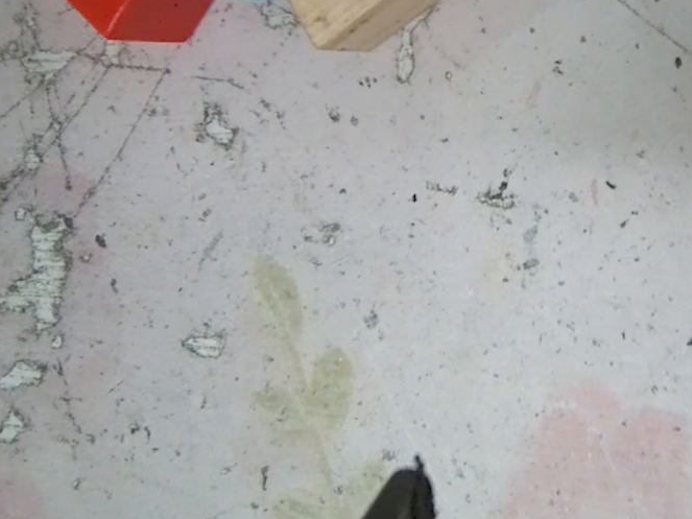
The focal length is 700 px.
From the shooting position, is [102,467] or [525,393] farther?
[102,467]

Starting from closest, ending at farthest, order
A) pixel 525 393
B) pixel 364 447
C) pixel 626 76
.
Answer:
pixel 626 76, pixel 525 393, pixel 364 447

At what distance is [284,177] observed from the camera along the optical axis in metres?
0.226

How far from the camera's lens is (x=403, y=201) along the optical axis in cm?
20.9

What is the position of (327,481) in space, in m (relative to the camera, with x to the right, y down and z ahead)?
(-0.002, 0.061, 0.241)

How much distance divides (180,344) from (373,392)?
0.066 metres

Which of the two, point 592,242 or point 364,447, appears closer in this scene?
point 592,242

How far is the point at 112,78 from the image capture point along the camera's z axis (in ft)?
0.816

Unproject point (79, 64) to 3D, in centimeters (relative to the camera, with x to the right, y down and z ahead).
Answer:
(-8.0, -6.0, 25.3)

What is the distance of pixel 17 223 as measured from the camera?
0.912 feet

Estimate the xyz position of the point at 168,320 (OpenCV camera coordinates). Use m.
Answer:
(-0.051, 0.015, 0.257)

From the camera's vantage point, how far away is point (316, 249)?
0.742 ft

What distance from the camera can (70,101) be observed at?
258 millimetres

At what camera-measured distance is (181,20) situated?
0.727 ft

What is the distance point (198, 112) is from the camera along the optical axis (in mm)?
236

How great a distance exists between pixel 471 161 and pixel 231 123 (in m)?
0.077

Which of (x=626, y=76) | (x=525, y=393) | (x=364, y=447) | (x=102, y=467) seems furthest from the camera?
(x=102, y=467)

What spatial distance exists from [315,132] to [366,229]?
31 mm

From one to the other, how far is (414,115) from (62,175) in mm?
123

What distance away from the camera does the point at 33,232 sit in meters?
0.275

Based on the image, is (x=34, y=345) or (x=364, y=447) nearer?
(x=364, y=447)

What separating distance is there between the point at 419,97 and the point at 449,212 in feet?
0.104

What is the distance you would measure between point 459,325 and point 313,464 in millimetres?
64
